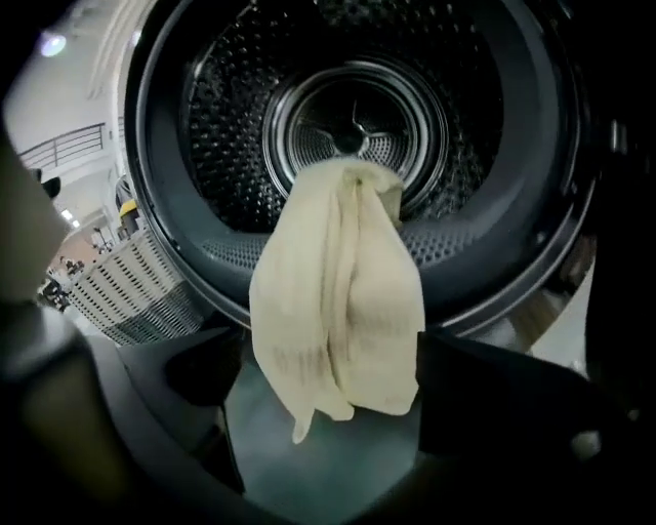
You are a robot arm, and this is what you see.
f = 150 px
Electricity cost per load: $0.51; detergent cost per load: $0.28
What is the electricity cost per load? $0.51 per load
the depth at the point at column 290, row 119? In cm, please. around 38 cm
From the camera's point of view, is the point at column 188, row 250 or the point at column 306, row 163 farther away? the point at column 306, row 163
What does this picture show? A cream-coloured cloth hangs in front of the open metal drum of what looks like a washing machine or dryer, with dark gripper parts in the foreground and a woven basket to the left.
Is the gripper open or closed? The gripper looks open, with a gap between its two dark jaws.
Is the drum near column 350, row 123 less than 20 cm away from where the picture was taken? no
